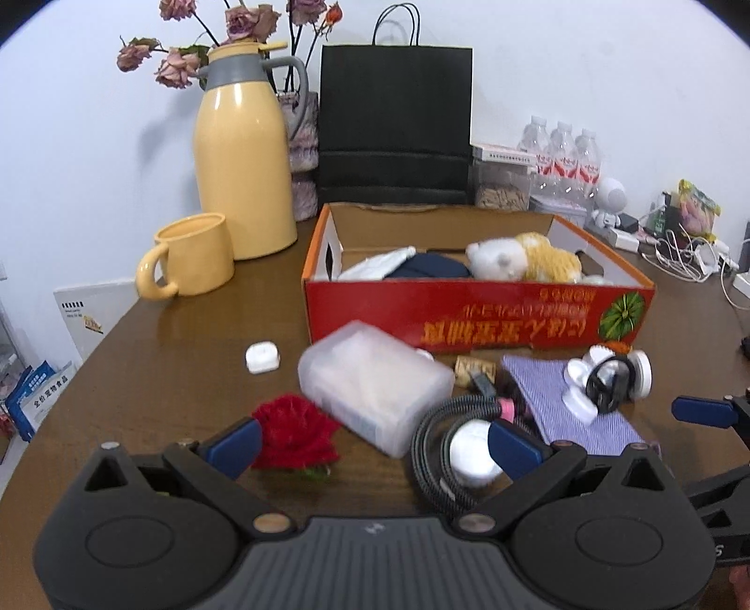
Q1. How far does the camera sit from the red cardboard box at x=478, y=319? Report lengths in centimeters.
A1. 26.4

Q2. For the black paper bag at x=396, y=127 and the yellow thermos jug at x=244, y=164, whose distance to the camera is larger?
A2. black paper bag

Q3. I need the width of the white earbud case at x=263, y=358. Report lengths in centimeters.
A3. 2.9

